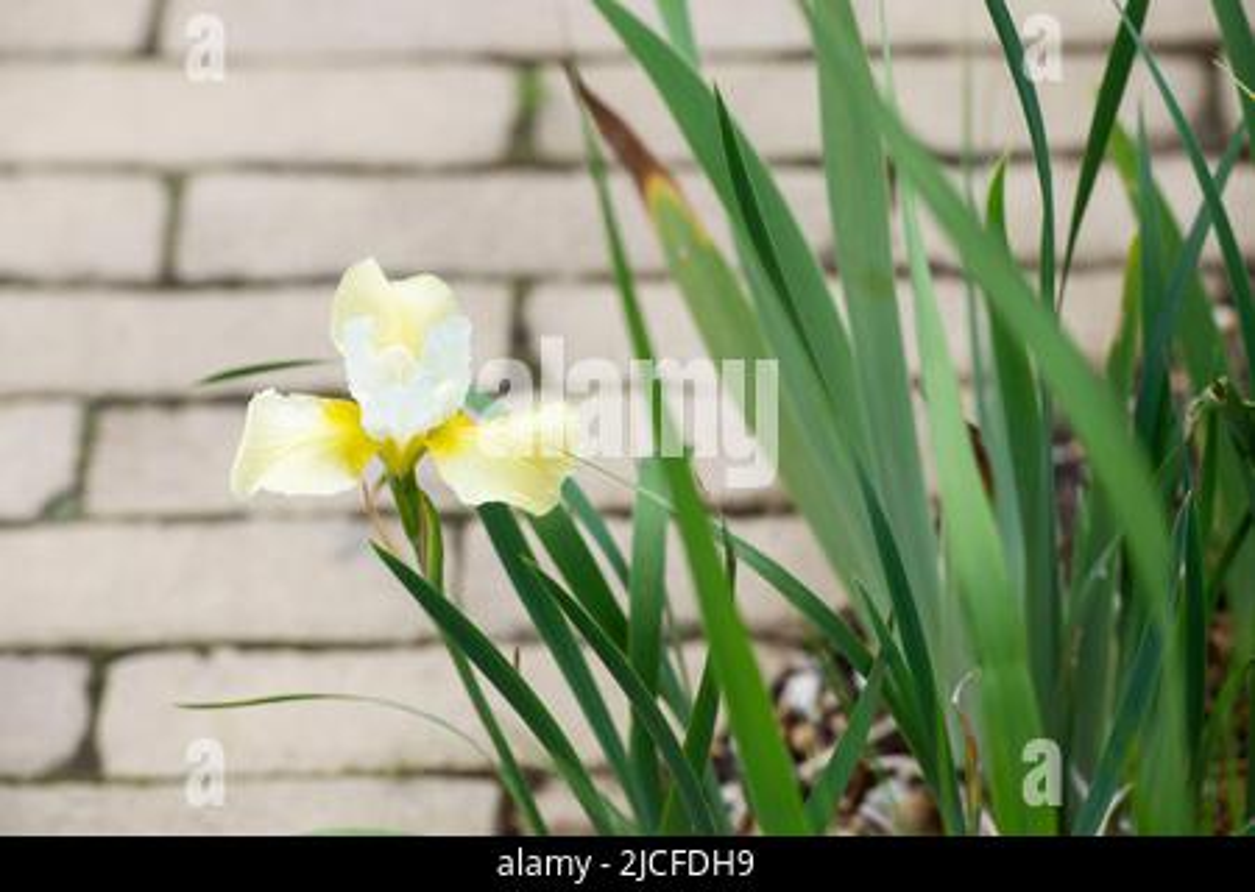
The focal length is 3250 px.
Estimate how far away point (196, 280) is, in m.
1.50
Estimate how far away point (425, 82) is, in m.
1.61
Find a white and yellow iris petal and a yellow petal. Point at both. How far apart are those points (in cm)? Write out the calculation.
White and yellow iris petal: pixel (402, 352), depth ~ 87.7 cm
Yellow petal: pixel (508, 455), depth ~ 87.4 cm
Difference across the image ~ 4.0 cm
Depth difference = 87.7 - 87.4 = 0.3 cm
Straight-line distance = sqrt(difference across the image**2 + depth difference**2) = sqrt(4.0**2 + 0.3**2) = 4.0 cm
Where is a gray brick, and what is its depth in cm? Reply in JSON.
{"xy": [313, 726], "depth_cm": 129.8}
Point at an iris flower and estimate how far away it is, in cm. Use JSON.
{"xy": [402, 408], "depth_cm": 86.3}
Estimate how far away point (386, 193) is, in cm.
154.4
